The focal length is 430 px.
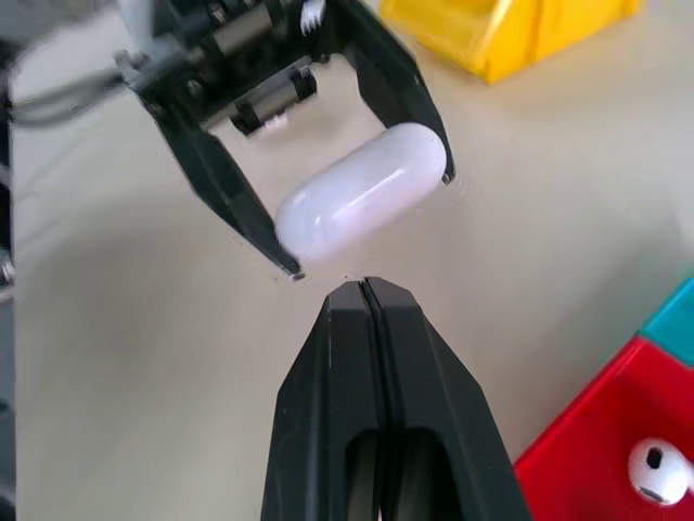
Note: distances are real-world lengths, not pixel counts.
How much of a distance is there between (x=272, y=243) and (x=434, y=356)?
0.07 meters

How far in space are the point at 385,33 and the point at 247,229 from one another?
0.08 m

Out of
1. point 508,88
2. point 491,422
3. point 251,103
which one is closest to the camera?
point 491,422

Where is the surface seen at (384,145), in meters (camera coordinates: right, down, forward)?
(0.012, -0.031, 0.115)

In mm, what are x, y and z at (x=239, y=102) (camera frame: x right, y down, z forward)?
(-36, -56, 150)

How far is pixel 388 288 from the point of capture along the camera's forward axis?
0.09 meters

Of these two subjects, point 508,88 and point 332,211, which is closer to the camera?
point 332,211

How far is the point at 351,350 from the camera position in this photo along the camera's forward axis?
6.8 centimetres

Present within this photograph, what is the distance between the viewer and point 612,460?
0.480 feet

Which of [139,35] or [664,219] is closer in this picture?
[139,35]

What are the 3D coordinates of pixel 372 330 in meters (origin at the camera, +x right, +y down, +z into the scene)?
(0.006, 0.012, 0.074)

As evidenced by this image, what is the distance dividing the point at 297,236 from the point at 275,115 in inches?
2.85

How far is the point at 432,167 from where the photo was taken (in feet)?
0.38

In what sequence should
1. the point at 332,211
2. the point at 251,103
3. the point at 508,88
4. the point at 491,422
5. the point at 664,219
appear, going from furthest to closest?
the point at 508,88 > the point at 664,219 > the point at 251,103 > the point at 332,211 > the point at 491,422

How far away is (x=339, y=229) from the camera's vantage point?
111mm

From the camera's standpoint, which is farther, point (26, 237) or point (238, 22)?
point (26, 237)

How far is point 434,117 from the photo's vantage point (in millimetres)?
137

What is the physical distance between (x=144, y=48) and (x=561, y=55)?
0.996ft

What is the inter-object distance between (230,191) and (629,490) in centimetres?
16.5

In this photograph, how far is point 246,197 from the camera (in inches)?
4.97

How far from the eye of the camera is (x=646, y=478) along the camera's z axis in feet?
0.45

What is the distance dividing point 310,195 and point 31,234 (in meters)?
0.29

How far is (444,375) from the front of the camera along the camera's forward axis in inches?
2.56
